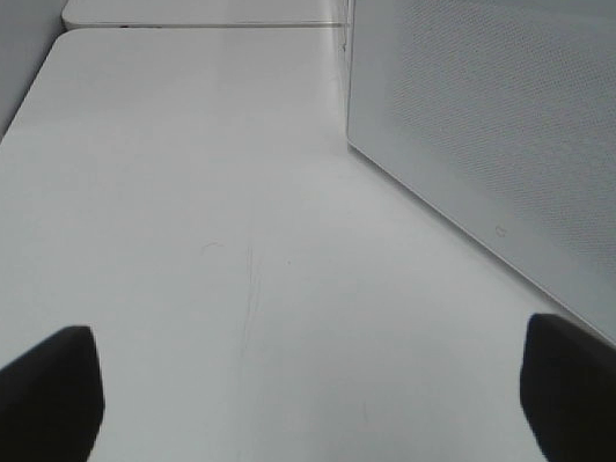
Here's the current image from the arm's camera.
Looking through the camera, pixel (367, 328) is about 40.3 centimeters away.
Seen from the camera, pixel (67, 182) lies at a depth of 51.3 centimeters.
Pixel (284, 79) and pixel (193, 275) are 26.7 centimeters apart.
